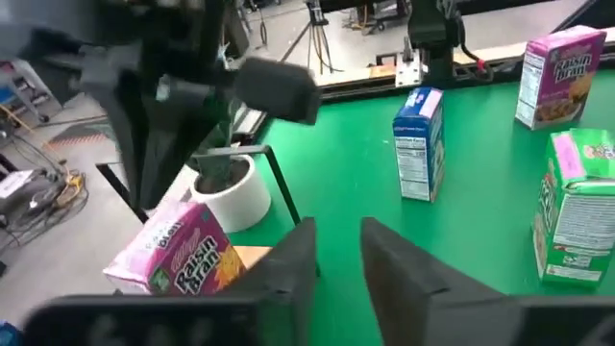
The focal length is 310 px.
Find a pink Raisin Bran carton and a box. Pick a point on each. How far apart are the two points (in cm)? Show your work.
Pink Raisin Bran carton: at (562, 54), depth ≈ 38.7 cm
Box: at (417, 123), depth ≈ 33.5 cm
Difference in the image plane ≈ 22.4 cm
Depth difference = 38.7 - 33.5 = 5.2 cm
Straight-line distance = √(difference in the image plane² + depth difference²) = √(22.4² + 5.2²) = 23.0 cm
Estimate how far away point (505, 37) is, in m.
2.575
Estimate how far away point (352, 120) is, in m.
0.608
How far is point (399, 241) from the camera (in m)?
0.084
